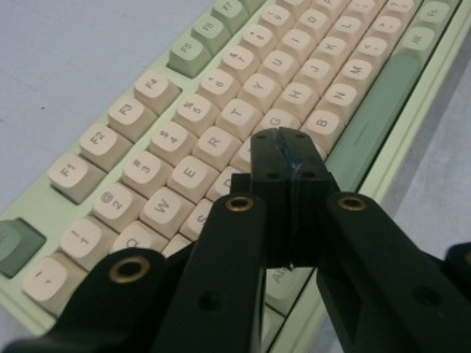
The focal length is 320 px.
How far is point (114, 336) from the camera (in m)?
0.048
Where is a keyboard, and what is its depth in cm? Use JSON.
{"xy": [171, 147], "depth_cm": 14.5}
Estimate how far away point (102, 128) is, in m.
0.149
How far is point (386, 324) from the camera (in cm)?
5.3
